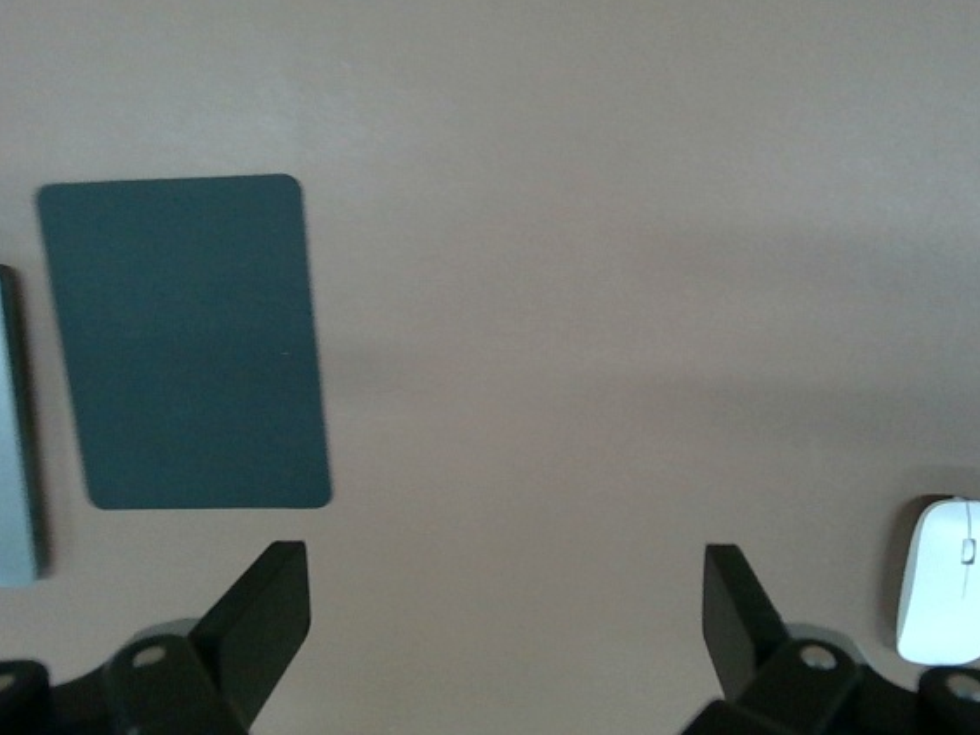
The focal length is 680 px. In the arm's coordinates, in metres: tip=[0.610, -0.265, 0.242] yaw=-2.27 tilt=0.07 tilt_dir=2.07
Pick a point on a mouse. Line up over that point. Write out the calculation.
Mouse: at (961, 551)
Spot straight below the gripper: (541, 364)
Offset right in the image ~ 0.249 m
Offset up in the image ~ -0.114 m
Image right, in the arm's axes = (cos(yaw), sin(yaw)) = (cos(-2.27), sin(-2.27)) = (-0.644, -0.765)
Image up, in the arm's axes = (-sin(yaw), cos(yaw)) = (0.765, -0.644)
Move = offset right * image right + offset up * image up = 0.249 * (-0.644, -0.765) + (-0.114) * (0.765, -0.644) = (-0.248, -0.117) m
New position = tip + move = (0.610, -0.265) + (-0.248, -0.117) = (0.362, -0.382) m
Distance to move = sqrt((-0.248)**2 + (-0.117)**2) = 0.274 m
Lined up to begin with (within 0.02 m)? 0.274 >= 0.02, so no
